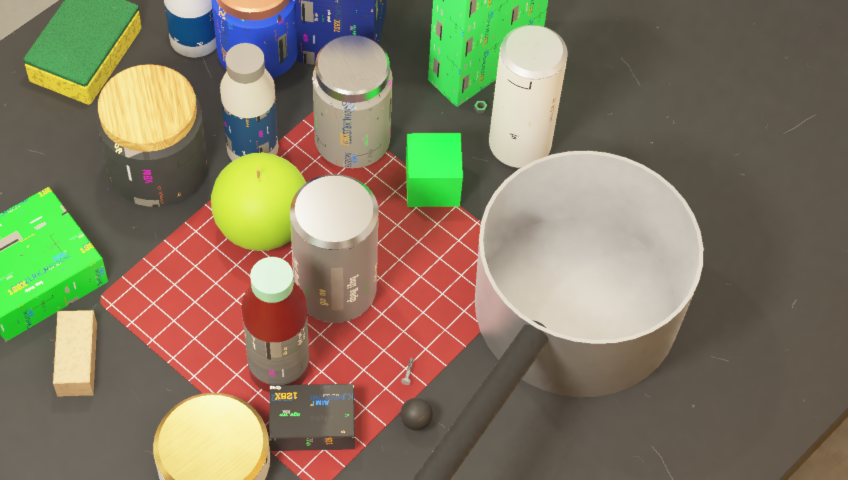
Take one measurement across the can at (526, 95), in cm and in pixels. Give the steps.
True size: about 5.1 cm
Edges: (495, 91), (558, 101)
Apparent size = sqrt((558 - 495)^2 + (101 - 91)^2) = 64 px
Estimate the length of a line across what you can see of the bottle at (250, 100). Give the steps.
True size: about 4.1 cm
Edges: (222, 103), (274, 98)
Apparent size = sqrt((274 - 222)^2 + (103 - 98)^2) = 52 px
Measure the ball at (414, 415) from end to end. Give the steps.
True size: about 2.4 cm
Edges: (405, 425), (427, 402)
Apparent size = sqrt((427 - 405)^2 + (425 - 402)^2) = 32 px
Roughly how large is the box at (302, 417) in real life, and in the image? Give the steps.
True size: about 6.4 cm
Edges: (269, 417), (354, 417)
Apparent size = 354 - 269 = 85 px
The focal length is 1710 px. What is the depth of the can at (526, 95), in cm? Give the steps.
Depth = focal length * true size / apparent size = 1710 * 5.1 / 64 = 136.3 cm
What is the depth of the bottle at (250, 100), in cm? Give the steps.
Depth = focal length * true size / apparent size = 1710 * 4.1 / 52 = 134.8 cm
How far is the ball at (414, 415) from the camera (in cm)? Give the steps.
Depth = focal length * true size / apparent size = 1710 * 2.4 / 32 = 128.2 cm
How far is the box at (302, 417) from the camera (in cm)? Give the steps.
Depth = focal length * true size / apparent size = 1710 * 6.4 / 85 = 128.8 cm
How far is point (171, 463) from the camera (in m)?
1.255
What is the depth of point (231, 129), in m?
1.392
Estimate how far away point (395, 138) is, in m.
1.455
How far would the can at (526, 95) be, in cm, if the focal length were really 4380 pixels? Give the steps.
Depth = focal length * true size / apparent size = 4380 * 5.1 / 64 = 349.0 cm
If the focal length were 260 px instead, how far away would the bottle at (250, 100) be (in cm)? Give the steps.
Depth = focal length * true size / apparent size = 260 * 4.1 / 52 = 20.5 cm
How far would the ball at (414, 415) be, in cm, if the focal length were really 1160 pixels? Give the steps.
Depth = focal length * true size / apparent size = 1160 * 2.4 / 32 = 87.0 cm
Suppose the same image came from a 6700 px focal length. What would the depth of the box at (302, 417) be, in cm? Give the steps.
Depth = focal length * true size / apparent size = 6700 * 6.4 / 85 = 504.5 cm
